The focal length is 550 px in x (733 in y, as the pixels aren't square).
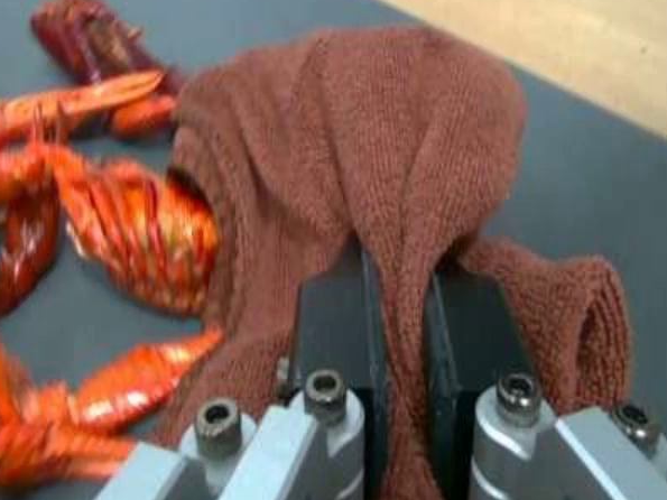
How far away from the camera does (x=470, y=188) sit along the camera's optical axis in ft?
0.420

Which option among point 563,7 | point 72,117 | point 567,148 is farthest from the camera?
point 563,7

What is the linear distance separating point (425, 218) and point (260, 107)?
0.209ft

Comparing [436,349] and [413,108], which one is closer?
[436,349]

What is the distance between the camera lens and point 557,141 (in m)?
0.268

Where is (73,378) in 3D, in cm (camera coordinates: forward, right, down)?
(15.1, -7.2, 2.7)

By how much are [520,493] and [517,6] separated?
355 millimetres

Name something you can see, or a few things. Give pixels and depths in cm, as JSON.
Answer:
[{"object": "towel", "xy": [364, 144], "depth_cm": 13.9}]

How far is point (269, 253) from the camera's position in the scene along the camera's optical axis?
149mm

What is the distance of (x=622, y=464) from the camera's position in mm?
67

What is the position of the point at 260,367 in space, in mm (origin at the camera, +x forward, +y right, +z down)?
(122, -16, 20)

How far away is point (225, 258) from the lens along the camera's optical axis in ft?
0.516

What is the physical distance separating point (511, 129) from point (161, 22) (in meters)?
0.217

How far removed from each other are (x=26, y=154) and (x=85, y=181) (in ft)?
0.069

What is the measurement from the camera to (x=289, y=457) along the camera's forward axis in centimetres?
7.1

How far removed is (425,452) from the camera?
0.329ft

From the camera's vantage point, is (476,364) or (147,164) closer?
(476,364)

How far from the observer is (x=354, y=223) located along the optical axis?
13.0 centimetres
